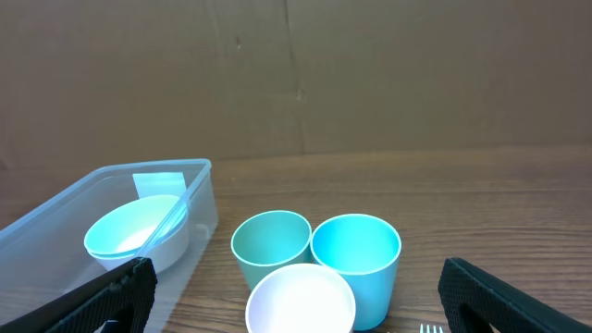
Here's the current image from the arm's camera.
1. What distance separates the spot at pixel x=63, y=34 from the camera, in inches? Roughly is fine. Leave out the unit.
24
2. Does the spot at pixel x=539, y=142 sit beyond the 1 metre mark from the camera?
No.
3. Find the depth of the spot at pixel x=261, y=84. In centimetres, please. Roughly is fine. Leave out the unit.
58
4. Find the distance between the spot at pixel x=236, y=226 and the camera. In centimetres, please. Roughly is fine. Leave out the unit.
44
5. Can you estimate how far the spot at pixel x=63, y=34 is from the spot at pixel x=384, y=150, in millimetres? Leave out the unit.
688
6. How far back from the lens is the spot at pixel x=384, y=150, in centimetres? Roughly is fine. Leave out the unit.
60
